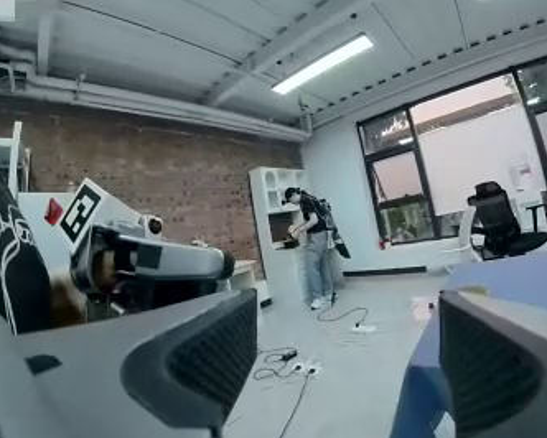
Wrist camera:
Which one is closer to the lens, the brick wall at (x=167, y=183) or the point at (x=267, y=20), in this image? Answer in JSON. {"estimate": "point at (x=267, y=20)"}
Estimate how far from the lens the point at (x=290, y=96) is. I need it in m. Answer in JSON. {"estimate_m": 3.44}
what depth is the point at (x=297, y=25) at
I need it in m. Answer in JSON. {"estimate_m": 1.89}
